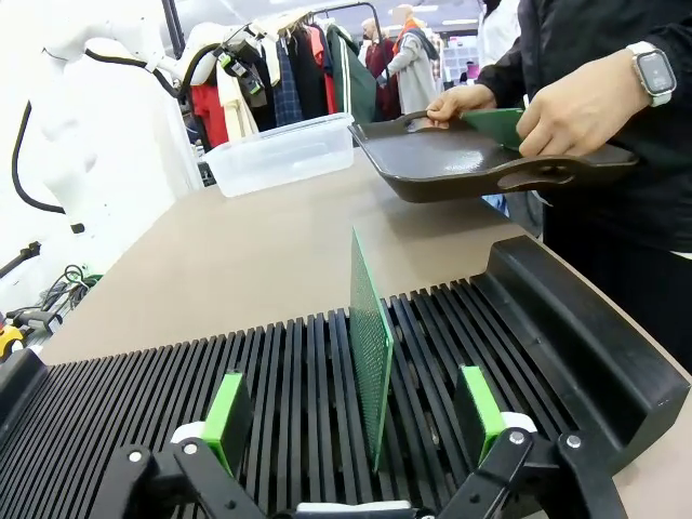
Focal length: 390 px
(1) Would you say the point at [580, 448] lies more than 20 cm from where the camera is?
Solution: no
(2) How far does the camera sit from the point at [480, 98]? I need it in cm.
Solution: about 61.4 cm
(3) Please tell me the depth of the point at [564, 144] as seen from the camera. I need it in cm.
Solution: about 31.0 cm
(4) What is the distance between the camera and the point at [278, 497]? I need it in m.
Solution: about 0.155 m
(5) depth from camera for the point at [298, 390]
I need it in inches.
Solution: about 8.6 in
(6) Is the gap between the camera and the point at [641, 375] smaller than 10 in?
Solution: yes
